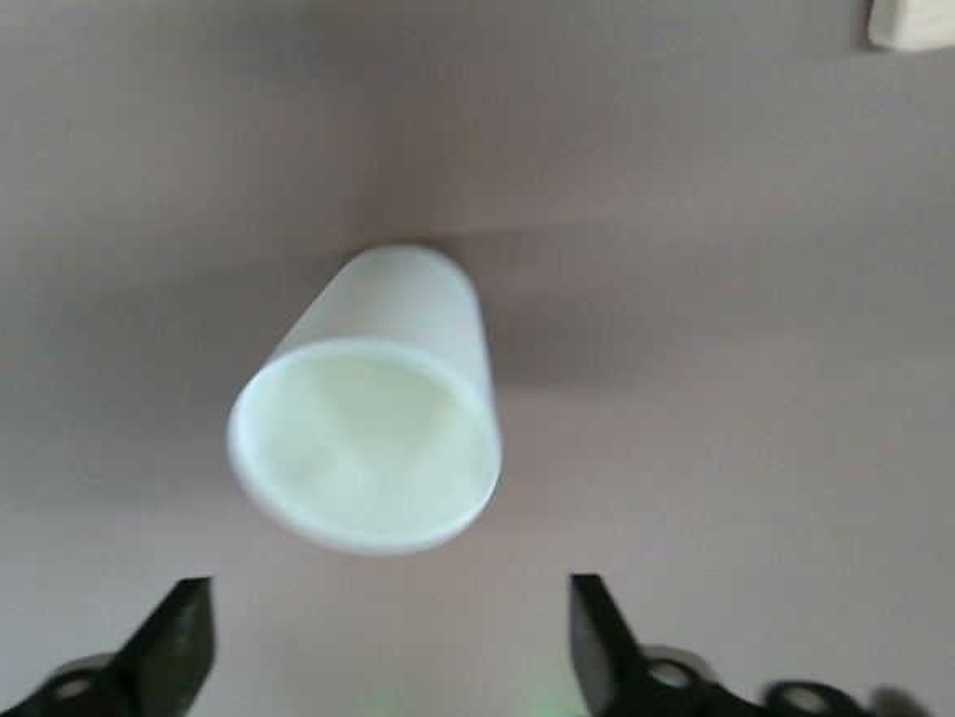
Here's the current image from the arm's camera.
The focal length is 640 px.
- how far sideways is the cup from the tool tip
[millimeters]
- 5 millimetres to the left
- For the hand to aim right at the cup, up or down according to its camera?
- up
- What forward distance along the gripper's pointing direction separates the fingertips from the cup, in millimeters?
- approx. 36 millimetres
